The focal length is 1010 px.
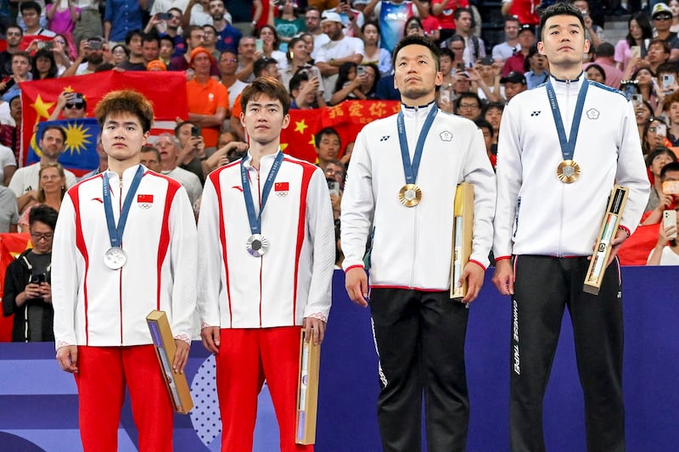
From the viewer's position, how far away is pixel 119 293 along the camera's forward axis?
5.25m

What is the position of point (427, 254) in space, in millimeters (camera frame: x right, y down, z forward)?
(443, 146, 5109)

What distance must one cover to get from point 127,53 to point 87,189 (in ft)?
28.0

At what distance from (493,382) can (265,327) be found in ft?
5.07

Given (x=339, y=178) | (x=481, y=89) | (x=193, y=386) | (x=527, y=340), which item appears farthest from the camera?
(x=481, y=89)

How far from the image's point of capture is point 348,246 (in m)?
5.26

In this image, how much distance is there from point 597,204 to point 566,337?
1.17 metres

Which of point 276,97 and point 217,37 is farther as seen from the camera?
point 217,37

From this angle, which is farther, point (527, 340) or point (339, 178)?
point (339, 178)

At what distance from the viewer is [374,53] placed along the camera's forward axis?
13992mm

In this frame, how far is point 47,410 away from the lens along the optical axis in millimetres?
6258

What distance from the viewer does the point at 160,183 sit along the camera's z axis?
216 inches

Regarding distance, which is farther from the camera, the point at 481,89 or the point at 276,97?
the point at 481,89

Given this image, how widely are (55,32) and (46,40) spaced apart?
0.80 meters

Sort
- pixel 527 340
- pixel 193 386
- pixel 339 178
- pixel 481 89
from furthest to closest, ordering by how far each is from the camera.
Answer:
pixel 481 89
pixel 339 178
pixel 193 386
pixel 527 340

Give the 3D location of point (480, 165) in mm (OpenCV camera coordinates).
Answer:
(738, -315, 5285)

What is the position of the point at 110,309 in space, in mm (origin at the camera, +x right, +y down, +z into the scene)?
(-1183, 430, 5238)

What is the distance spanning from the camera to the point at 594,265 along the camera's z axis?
4930mm

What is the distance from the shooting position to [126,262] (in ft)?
17.3

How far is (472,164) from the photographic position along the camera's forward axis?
17.4 feet

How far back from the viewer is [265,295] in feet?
17.6

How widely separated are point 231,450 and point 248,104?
1.91 metres

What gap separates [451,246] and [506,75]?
29.2ft
